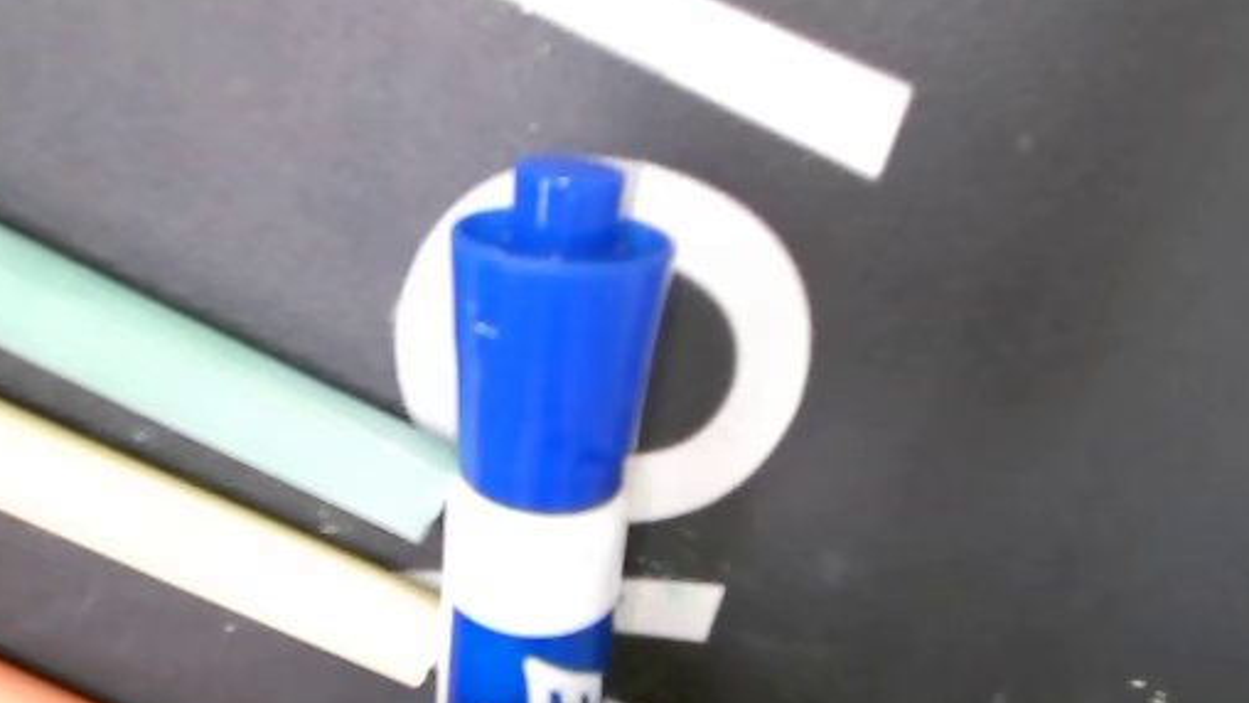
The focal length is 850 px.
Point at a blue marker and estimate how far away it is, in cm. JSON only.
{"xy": [564, 278], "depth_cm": 6.2}
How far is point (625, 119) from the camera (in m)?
0.073
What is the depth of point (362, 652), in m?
0.089
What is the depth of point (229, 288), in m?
0.081
